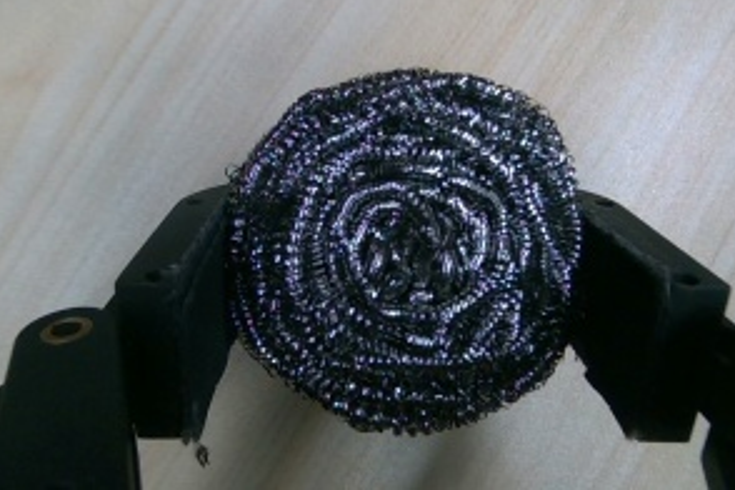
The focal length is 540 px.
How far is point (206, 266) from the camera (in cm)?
7.3
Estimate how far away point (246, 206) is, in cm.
7.6
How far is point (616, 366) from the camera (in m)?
0.075
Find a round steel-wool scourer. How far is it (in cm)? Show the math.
Pixel: (406, 216)
Endpoints: (404, 71), (404, 431)
Size in the image = 431 − 71 = 360 px
True size ≈ 4.7 cm
Distance from the camera = focal length × true size / size in the image = 540 × 4.7 / 360 = 7.0 cm
